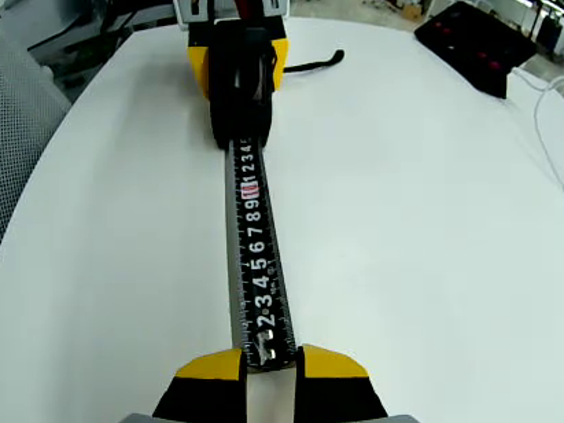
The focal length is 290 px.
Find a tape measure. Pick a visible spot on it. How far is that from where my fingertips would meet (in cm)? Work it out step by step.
Where the fingertips would meet: pixel (281, 336), depth ~ 12.5 cm
Tape measure: pixel (255, 260), depth ~ 14.5 cm
Ahead = object depth - fingertip depth = 14.5 - 12.5 = 2.0 cm
Right of the fingertips ~ -1.3 cm
Down from the fingertips ~ -3.3 cm
Total distance = sqrt(ahead**2 + right**2 + down**2) = sqrt(2.0**2 + (-1.3)**2 + (-3.3)**2) = 4.1 cm
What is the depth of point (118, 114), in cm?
24.9
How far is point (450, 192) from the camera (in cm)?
20.2
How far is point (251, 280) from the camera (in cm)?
13.8
